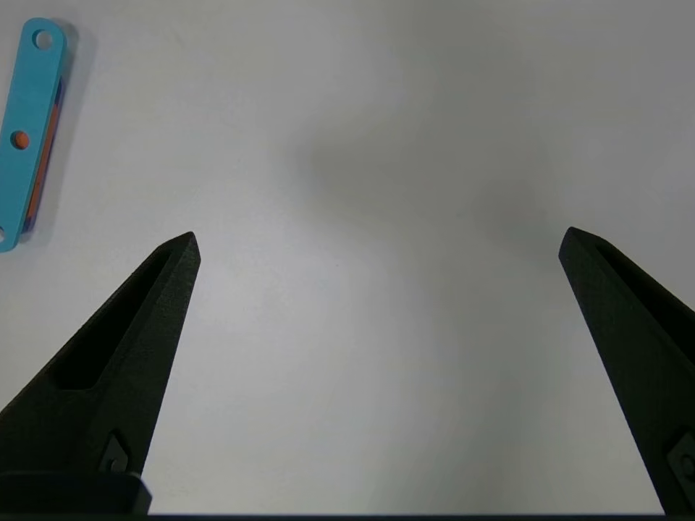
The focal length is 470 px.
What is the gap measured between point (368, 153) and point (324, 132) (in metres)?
0.026

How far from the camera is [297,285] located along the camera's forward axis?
0.867 feet

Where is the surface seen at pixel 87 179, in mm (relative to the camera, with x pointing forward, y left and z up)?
(251, 139, 43)

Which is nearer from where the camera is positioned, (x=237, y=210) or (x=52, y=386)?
(x=52, y=386)

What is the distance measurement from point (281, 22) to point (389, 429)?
0.234 metres

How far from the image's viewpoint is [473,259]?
10.51 inches

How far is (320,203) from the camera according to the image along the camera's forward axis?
0.258 m

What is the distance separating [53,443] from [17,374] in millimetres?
252

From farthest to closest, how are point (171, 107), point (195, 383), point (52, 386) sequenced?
point (195, 383) → point (171, 107) → point (52, 386)

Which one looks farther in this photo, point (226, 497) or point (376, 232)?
point (226, 497)

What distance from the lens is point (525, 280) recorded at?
0.888ft

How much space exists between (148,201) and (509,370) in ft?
0.742

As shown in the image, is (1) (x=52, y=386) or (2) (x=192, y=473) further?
(2) (x=192, y=473)

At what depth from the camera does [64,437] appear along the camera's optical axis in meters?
0.067

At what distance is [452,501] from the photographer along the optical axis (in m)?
0.290

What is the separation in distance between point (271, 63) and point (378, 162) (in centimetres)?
7.6

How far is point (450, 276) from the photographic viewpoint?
0.268 m

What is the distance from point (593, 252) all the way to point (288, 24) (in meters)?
0.200

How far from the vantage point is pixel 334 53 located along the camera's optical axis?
9.72 inches

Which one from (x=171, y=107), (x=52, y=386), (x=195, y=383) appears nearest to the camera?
(x=52, y=386)

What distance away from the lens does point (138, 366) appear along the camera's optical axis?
0.286 ft

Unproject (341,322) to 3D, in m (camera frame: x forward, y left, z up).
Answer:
(0.269, 0.004, -0.035)

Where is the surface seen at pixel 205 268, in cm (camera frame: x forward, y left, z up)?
(26.1, 7.9, -0.5)
